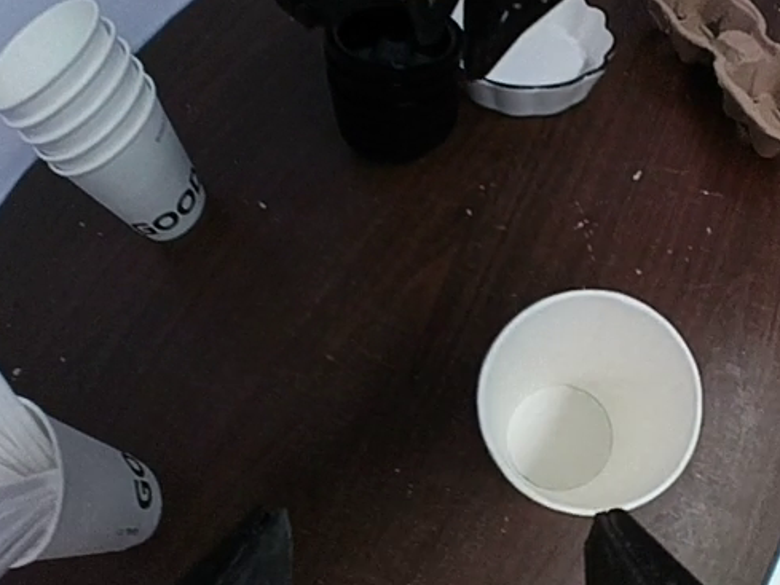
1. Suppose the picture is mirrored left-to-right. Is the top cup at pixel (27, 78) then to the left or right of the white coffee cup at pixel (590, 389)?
right
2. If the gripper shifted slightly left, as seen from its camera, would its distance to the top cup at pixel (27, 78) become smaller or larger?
smaller
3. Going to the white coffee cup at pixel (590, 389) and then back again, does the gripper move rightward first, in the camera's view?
yes
